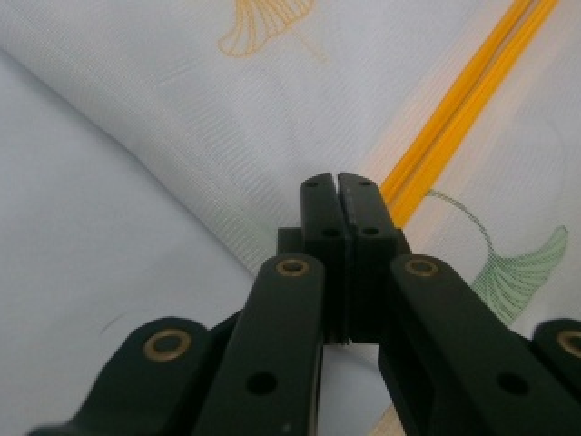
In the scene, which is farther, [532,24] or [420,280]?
[532,24]

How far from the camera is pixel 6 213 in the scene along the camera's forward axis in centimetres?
11.2

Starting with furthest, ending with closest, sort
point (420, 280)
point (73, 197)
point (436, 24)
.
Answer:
point (436, 24) → point (73, 197) → point (420, 280)

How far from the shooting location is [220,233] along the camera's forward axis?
4.82 inches

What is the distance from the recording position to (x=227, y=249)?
0.404ft

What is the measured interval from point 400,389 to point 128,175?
0.311 ft

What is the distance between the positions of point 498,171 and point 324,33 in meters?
0.075

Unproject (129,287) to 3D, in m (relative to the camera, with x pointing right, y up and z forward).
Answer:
(-0.047, -0.020, 0.117)

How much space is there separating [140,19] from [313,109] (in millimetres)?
60

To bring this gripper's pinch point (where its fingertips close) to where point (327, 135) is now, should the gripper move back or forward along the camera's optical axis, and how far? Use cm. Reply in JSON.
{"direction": "forward", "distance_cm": 2.5}

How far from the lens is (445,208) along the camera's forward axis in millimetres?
127

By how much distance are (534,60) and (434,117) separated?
0.048 meters

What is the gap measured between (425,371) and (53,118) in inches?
4.67

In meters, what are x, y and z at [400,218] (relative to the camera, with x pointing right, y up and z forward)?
(0.035, 0.000, 0.124)

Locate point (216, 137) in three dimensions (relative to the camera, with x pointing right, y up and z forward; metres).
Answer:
(-0.023, 0.025, 0.124)

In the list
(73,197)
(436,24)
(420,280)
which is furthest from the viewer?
(436,24)

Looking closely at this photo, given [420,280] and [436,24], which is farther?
[436,24]

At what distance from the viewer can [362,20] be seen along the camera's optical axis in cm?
13.3

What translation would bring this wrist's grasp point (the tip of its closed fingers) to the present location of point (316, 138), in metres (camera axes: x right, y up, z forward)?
(-0.001, 0.022, 0.024)

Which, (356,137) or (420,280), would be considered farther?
(356,137)

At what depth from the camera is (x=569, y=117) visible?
0.143 metres

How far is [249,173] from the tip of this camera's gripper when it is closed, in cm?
3.0

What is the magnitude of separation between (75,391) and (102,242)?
0.137 ft

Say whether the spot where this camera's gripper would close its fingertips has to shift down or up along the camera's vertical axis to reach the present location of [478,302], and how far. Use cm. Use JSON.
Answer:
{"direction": "down", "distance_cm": 1.9}

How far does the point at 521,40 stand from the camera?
0.138 meters

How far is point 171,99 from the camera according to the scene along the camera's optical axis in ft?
0.403

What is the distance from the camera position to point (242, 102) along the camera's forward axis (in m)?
0.127
